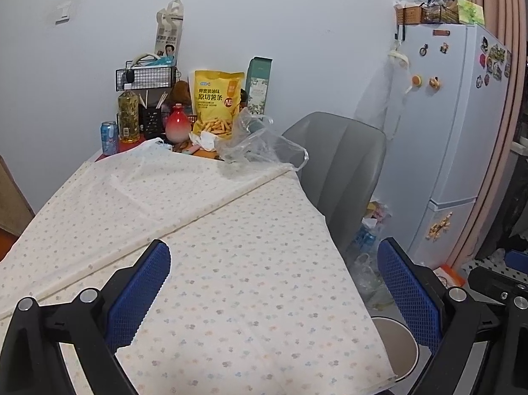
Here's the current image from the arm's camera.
(1) how far is it the yellow snack bag located at (214, 89) to the fridge located at (440, 148)
No need to be exact. Don't use digits.
Solution: One hundred three centimetres
(2) Compared to 39 centimetres, is the yellow snack bag wider?
Solution: No
(3) Depth to the fridge, please. No need to be exact. Don't use digits.
Solution: One hundred two centimetres
(4) Please compare the can located at (108, 129) and the yellow snack bag and say which is nearer to the camera.
Solution: The can
